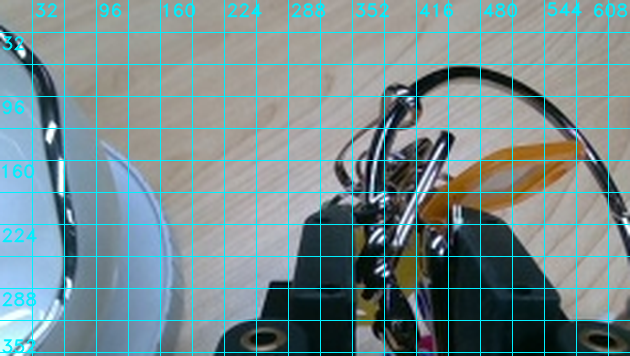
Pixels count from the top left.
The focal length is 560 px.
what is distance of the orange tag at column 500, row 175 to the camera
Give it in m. 0.121
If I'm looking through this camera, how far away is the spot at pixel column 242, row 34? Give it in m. 0.292
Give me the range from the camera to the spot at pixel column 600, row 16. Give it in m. 0.305
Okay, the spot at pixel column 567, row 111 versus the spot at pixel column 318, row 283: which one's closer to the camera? spot at pixel column 318, row 283
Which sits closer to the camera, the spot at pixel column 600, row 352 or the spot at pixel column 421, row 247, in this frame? spot at pixel column 600, row 352
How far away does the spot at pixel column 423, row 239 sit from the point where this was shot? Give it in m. 0.112
